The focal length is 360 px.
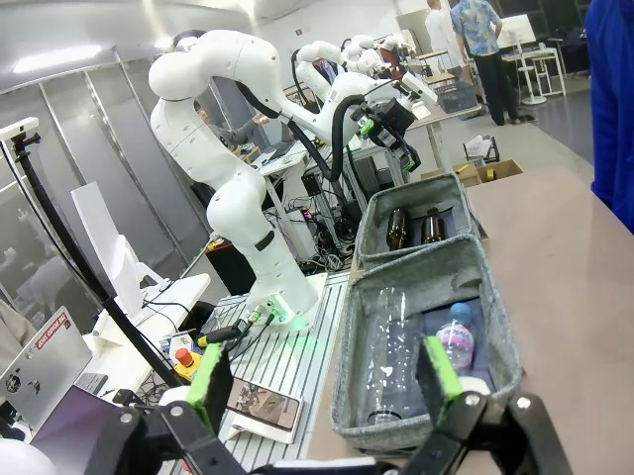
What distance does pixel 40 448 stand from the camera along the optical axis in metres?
0.549

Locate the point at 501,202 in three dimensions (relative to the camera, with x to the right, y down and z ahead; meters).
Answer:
(0.438, -0.103, 0.765)

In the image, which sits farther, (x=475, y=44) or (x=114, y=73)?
(x=475, y=44)

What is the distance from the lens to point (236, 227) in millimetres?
787

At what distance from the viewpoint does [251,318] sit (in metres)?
0.905

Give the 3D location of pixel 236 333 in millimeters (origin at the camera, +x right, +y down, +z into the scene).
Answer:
(-218, 238, 925)

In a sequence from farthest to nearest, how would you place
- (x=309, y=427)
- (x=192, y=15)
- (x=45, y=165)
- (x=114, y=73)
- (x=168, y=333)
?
(x=192, y=15)
(x=114, y=73)
(x=45, y=165)
(x=168, y=333)
(x=309, y=427)

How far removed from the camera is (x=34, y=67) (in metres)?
2.020

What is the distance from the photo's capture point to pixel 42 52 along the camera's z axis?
6.781ft

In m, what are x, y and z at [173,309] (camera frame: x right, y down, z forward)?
(-0.436, 0.194, 1.013)

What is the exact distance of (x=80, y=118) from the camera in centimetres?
255.7

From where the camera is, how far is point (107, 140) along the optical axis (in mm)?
2852

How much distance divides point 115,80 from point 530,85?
218.49 inches

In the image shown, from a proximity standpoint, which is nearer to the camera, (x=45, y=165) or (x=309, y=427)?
(x=309, y=427)

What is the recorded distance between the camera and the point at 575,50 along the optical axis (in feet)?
13.122

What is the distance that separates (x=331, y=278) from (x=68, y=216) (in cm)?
245.3

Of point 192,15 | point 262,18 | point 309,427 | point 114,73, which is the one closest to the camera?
point 309,427

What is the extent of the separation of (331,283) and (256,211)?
0.356 meters

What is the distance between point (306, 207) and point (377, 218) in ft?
5.596

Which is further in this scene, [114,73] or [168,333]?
[114,73]

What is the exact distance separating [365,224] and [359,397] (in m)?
0.411

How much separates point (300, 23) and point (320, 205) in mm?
4335

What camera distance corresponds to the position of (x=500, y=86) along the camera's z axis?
3669mm
